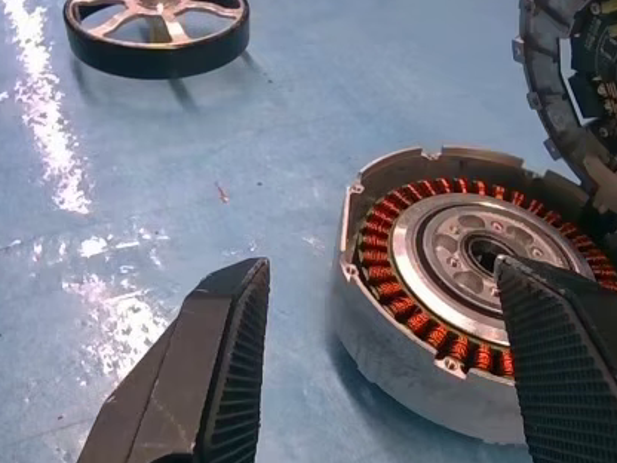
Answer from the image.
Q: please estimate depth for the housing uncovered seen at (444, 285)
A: ~0.160m
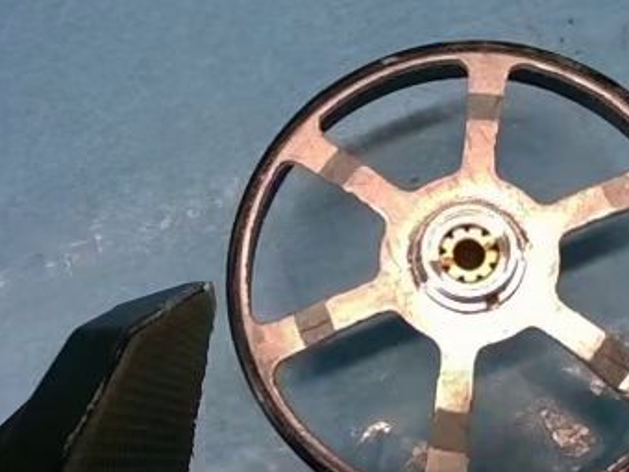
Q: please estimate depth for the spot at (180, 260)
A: ~0.163m
